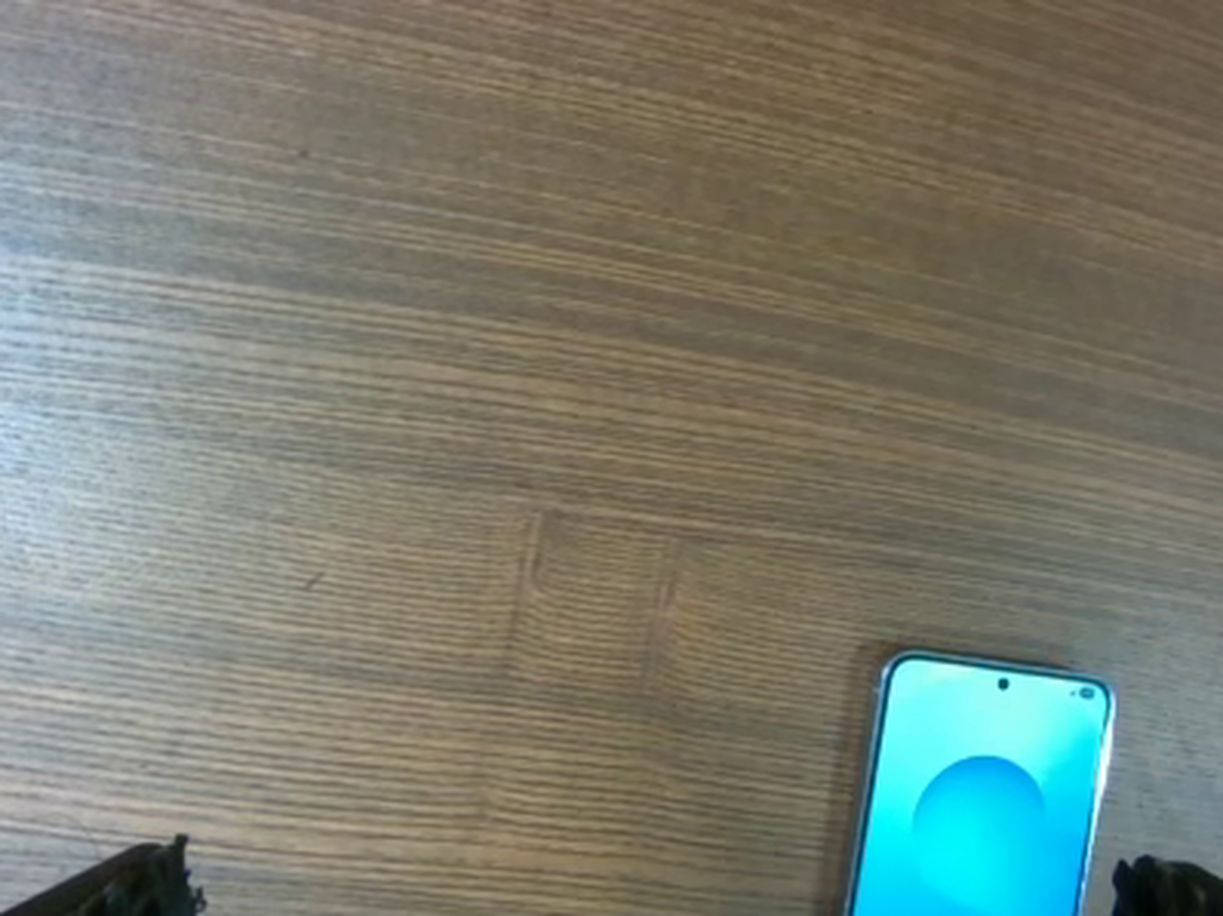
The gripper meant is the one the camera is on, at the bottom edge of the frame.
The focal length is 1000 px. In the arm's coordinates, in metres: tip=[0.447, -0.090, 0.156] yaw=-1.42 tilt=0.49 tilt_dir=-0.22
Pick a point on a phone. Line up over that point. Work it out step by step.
Phone: at (994, 730)
Where the gripper would land: (550, 679)
Gap right in the image ≈ 0.123 m
Gap up in the image ≈ -0.014 m
Image right, in the arm's axes = (cos(yaw), sin(yaw)) = (cos(-1.42), sin(-1.42)) = (0.150, -0.989)
Image up, in the arm's axes = (-sin(yaw), cos(yaw)) = (0.989, 0.150)
Move = gap right × image right + gap up × image up = 0.123 × (0.150, -0.989) + (-0.014) × (0.989, 0.150) = (0.005, -0.124) m
New position = tip + move = (0.447, -0.090) + (0.005, -0.124) = (0.452, -0.214) m
Distance to move = √(0.005² + (-0.124)²) = 0.124 m
Lined up to begin with (within 0.02 m)? 0.124 ≥ 0.02, so no
